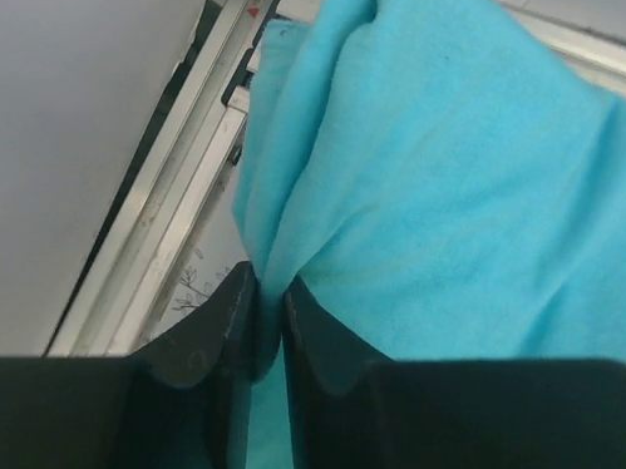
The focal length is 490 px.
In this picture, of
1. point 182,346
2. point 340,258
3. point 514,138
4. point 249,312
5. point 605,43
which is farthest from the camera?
point 605,43

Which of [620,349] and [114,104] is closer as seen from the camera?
[620,349]

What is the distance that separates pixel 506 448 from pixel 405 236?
122 mm

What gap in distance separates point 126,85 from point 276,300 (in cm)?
13.8

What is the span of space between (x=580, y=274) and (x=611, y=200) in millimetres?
28

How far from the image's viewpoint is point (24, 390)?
0.03 m

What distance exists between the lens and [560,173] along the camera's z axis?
173 millimetres

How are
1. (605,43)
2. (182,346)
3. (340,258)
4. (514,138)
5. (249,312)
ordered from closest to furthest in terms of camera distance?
(182,346) → (249,312) → (340,258) → (514,138) → (605,43)

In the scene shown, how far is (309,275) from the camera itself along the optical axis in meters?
0.14

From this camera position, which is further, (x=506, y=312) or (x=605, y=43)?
(x=605, y=43)

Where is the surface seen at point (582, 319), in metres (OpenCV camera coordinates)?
(0.094, 0.030, 0.182)

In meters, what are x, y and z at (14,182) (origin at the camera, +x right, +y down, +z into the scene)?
(-0.110, -0.019, 0.171)

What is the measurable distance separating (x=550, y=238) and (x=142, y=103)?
7.25 inches

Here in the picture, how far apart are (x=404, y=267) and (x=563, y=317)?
0.07 meters

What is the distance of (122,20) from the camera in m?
0.19

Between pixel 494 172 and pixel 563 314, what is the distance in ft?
0.20

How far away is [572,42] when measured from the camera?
8.02 inches

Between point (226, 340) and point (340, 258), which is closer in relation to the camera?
point (226, 340)

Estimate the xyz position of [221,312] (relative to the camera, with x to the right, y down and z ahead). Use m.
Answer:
(-0.019, 0.016, 0.102)

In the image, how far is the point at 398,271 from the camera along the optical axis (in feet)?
0.50

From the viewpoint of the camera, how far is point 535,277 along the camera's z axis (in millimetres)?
175

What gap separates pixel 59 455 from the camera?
0.03m

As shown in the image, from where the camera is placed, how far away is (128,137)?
229mm
